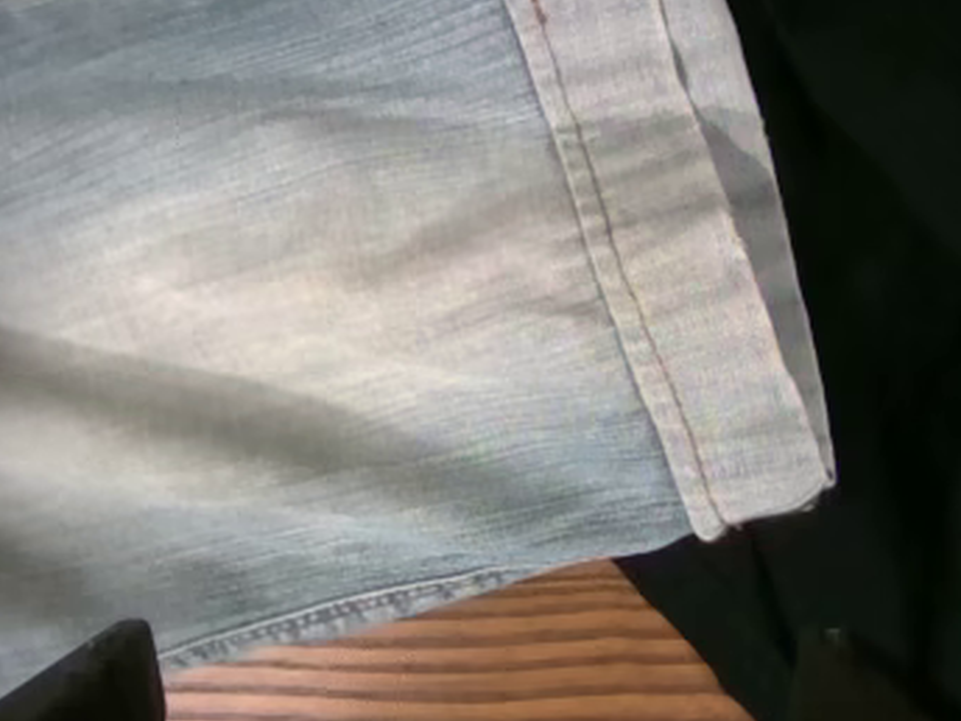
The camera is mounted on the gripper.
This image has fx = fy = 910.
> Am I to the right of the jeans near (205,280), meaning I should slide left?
Yes
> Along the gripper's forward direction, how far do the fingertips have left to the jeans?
162 mm
